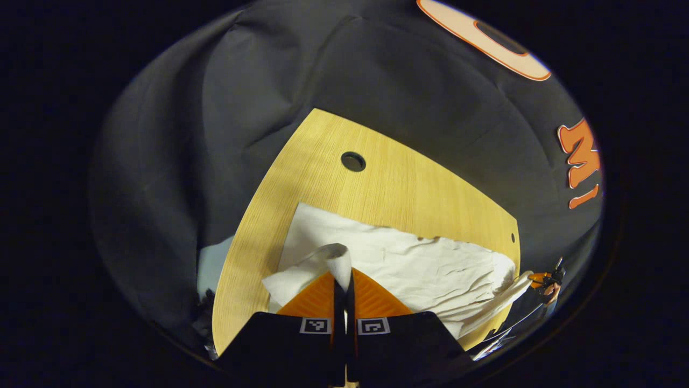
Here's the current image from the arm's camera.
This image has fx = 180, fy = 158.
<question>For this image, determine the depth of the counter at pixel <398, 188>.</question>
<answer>~14.2 inches.</answer>
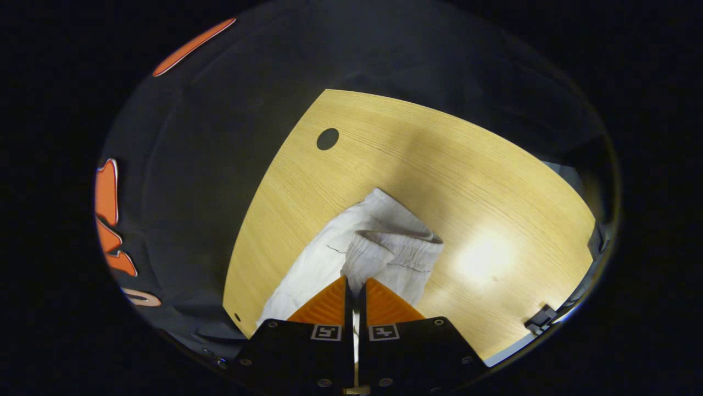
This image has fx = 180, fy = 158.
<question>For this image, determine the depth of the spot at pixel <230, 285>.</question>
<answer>~18.0 inches.</answer>
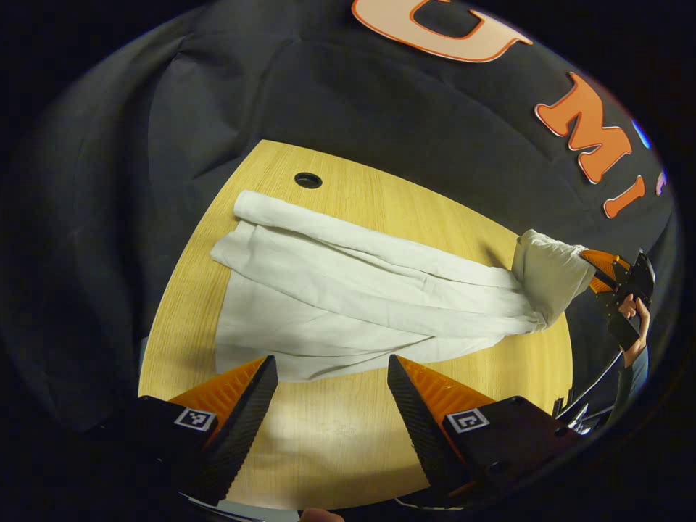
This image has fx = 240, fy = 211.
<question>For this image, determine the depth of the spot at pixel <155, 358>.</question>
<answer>~6.6 inches.</answer>
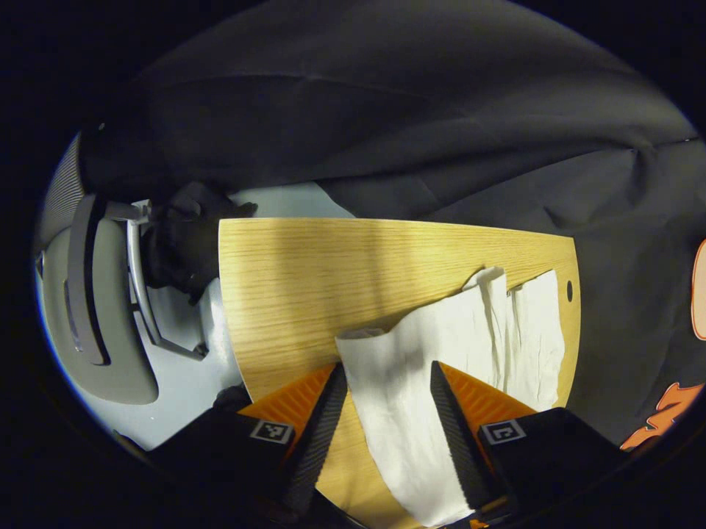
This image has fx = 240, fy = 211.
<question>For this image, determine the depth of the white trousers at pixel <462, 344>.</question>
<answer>~7.1 inches.</answer>
